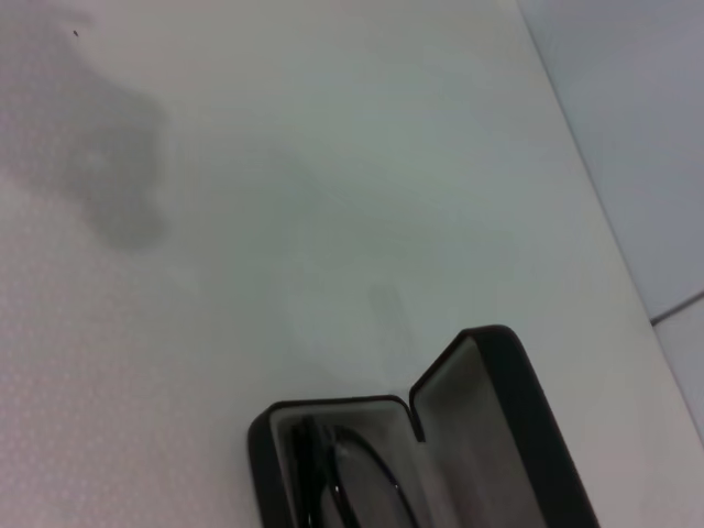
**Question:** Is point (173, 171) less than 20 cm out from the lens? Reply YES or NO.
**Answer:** NO

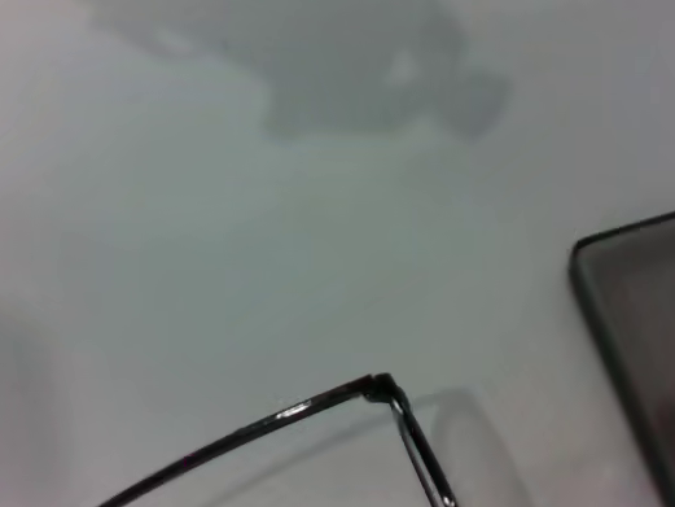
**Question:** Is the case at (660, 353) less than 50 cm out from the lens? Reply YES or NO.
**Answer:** YES

